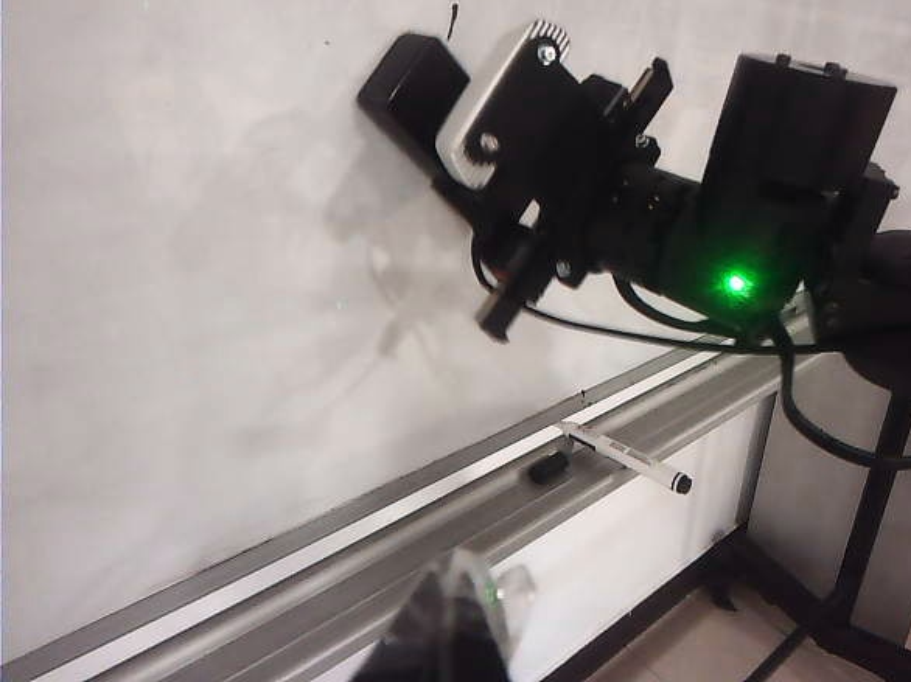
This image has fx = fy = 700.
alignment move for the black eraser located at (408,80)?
left by 4.5 centimetres, then up by 0.9 centimetres
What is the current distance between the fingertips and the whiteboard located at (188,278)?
29.6 centimetres
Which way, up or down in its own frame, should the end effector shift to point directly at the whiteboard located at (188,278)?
down
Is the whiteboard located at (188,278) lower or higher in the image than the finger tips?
higher
